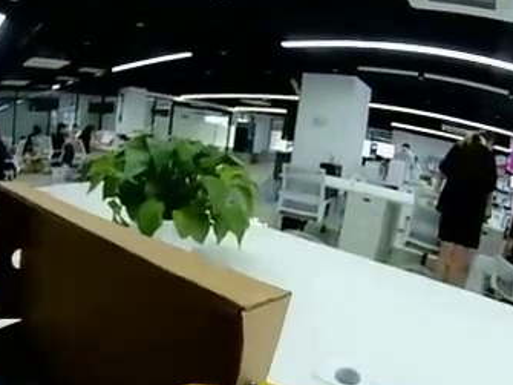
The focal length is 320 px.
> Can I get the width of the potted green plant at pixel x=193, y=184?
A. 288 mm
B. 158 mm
B. 158 mm
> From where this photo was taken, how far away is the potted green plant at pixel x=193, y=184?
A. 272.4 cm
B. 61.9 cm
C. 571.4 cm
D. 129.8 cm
B. 61.9 cm
